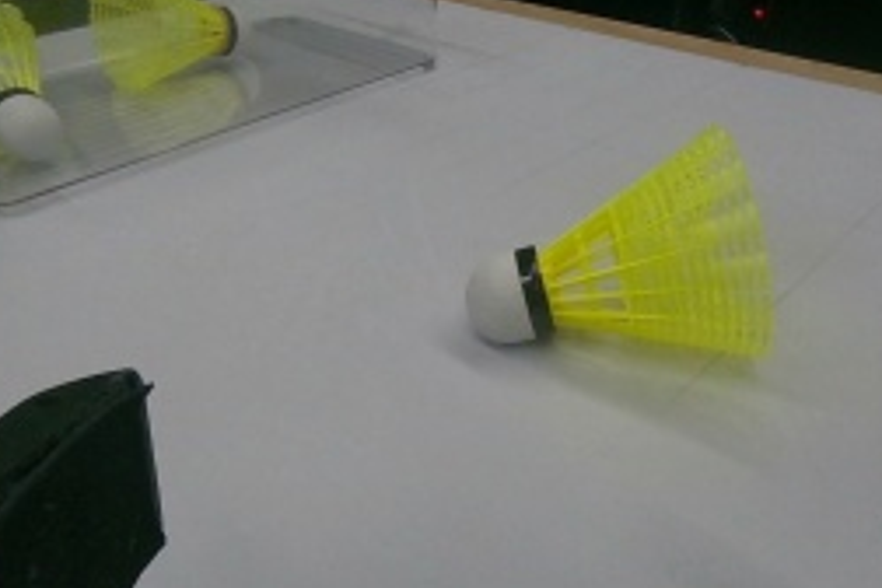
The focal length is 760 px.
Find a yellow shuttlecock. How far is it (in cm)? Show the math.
Position in the image: (159, 29)
Edge pixels: (91, 2), (198, 62)
Size in pixels = sqrt((198 - 91)**2 + (62 - 2)**2) = 123 px
True size ~ 5.1 cm
Distance = focal length * true size / size in pixels = 760 * 5.1 / 123 = 31.5 cm
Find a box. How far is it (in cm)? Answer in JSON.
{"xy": [54, 64], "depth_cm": 28.7}
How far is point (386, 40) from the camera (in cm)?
40.4
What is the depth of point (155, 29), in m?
0.31
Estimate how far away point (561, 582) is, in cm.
16.3
